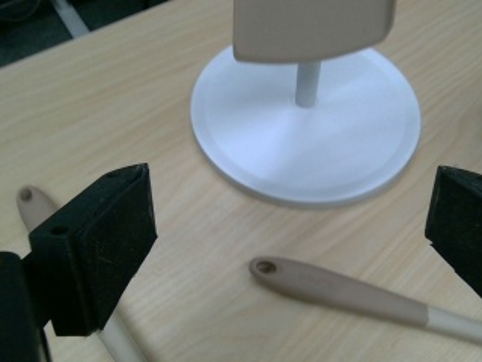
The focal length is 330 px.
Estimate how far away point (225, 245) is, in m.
0.241
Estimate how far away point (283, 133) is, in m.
0.281
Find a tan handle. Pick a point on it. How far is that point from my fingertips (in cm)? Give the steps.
Where the fingertips would meet: pixel (297, 200), depth ≈ 11.2 cm
Tan handle: pixel (309, 282), depth ≈ 21.2 cm
Ahead = object depth - fingertip depth = 21.2 - 11.2 = 10.0 cm
Right of the fingertips ≈ 1.8 cm
Down from the fingertips ≈ 6.0 cm
Distance = √(ahead² + right² + down²) = √(10.0² + 1.8² + 6.0²) = 11.8 cm
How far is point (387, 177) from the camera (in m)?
0.259
